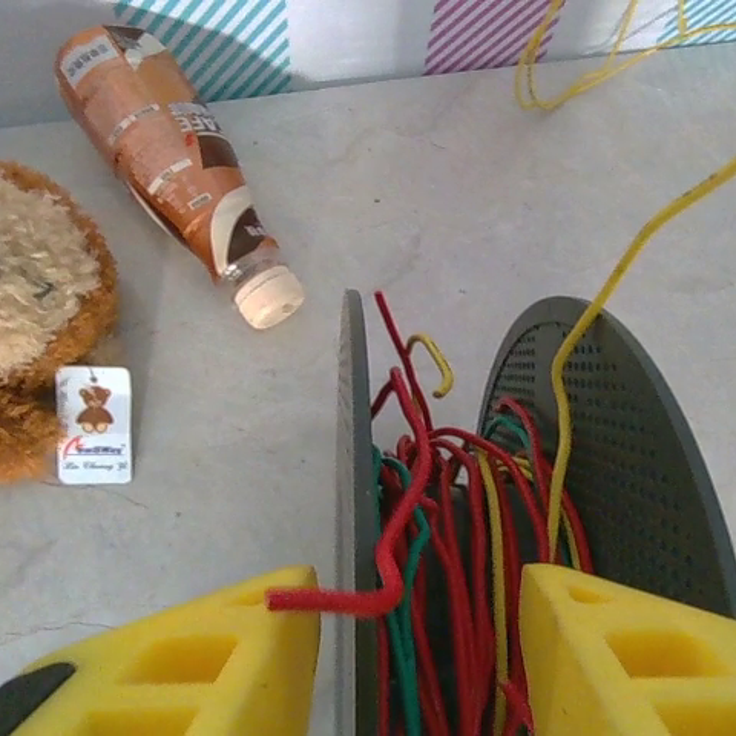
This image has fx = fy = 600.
Camera's view: is leftward or rightward the way to push the brown drink bottle at (x=164, y=140) so it ends up touching the brown plush toy? Leftward.
Suppose the brown drink bottle at (x=164, y=140) gets towed away from the brown plush toy. Which side of the brown drink bottle at (x=164, y=140) is at the back, left or right? Left.
